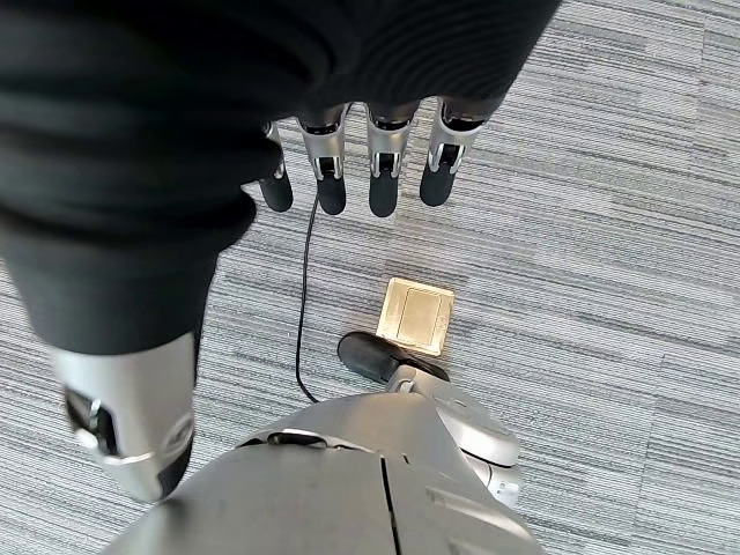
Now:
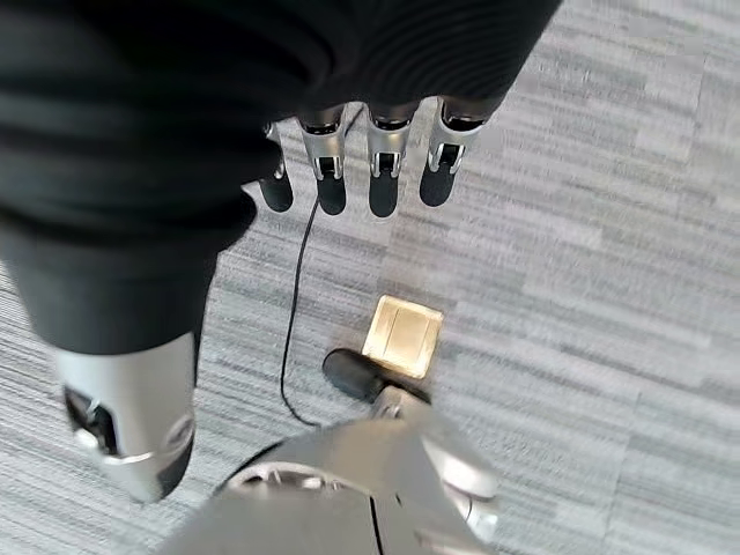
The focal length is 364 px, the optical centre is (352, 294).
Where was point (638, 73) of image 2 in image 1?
[638, 35]
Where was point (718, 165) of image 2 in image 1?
[726, 120]
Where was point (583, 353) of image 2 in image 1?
[600, 320]
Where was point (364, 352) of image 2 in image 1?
[378, 333]
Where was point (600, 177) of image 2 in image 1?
[605, 141]
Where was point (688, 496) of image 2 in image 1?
[720, 459]
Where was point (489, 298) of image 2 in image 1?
[500, 272]
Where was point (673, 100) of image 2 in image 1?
[674, 57]
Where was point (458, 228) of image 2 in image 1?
[463, 204]
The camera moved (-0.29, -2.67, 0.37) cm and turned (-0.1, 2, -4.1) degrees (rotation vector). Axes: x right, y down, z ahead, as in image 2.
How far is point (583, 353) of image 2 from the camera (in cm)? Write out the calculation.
Same point in image 1: (600, 320)
Lens distortion: small
Corrected for the turn = (600, 320) rotated by (0.1, -2, 4.1) degrees = (579, 336)
Disparity in y = 336 - 353 = -17 px
Pixels from centre = 336 - 294 = 42 px
Depth = (focal length × move down - pixels from centre × move ahead) / disparity = (364 × (-2.67) - 42 × 0.37) / (-17) = (-971.88 - 15.54) / (-17) = -987.42 / (-17) = 58.1 cm
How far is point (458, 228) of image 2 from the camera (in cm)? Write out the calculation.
Same point in image 1: (463, 204)
Lens distortion: small
Corrected for the turn = (463, 204) rotated by (0.1, -2, 4.1) degrees = (455, 212)
Disparity in y = 212 - 228 = -16 px
Pixels from centre = 212 - 294 = -82 px
Depth = (focal length × move down - pixels from centre × move ahead) / disparity = (364 × (-2.67) - (-82) × 0.37) / (-16) = (-971.88 - (-30.34)) / (-16) = -941.54 / (-16) = 58.8 cm
